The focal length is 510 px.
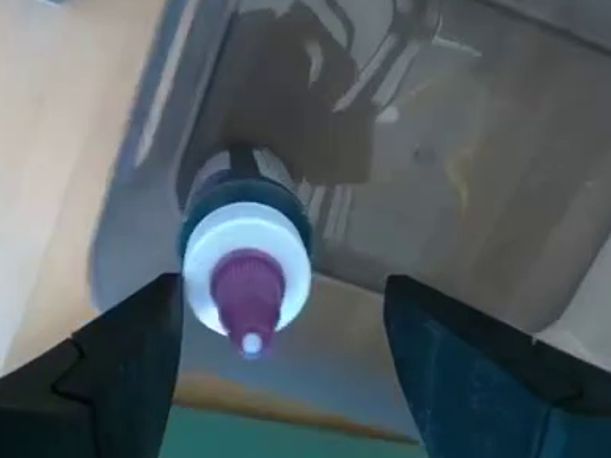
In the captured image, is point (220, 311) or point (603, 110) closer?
point (220, 311)

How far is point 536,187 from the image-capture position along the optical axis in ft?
0.715

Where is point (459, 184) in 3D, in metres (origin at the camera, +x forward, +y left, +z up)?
(0.214, -0.061, 0.018)

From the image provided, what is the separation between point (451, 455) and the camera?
0.280 feet

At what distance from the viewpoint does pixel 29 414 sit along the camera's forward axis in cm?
4.4

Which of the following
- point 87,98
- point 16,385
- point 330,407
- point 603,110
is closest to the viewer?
point 16,385

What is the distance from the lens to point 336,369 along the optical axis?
23.2 centimetres

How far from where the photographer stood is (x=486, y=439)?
7.6 centimetres

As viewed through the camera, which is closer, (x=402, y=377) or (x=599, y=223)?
(x=402, y=377)

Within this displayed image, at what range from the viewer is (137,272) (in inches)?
8.14

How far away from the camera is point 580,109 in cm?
21.1

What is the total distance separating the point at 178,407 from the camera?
22.4cm

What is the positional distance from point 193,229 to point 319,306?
121 mm

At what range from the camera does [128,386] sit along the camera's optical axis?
69 mm

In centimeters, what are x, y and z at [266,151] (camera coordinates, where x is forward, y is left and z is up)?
(19.1, 1.5, 2.9)

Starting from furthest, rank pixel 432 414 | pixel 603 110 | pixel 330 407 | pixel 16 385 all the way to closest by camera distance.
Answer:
1. pixel 330 407
2. pixel 603 110
3. pixel 432 414
4. pixel 16 385

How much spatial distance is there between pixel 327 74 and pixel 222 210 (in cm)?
10.4

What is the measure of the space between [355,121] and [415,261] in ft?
0.211

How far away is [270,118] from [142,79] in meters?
0.051

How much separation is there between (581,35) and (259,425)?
0.663 ft

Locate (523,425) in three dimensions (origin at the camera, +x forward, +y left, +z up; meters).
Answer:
(0.068, -0.027, -0.024)

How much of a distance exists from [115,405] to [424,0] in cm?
17.9

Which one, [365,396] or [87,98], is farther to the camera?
[365,396]
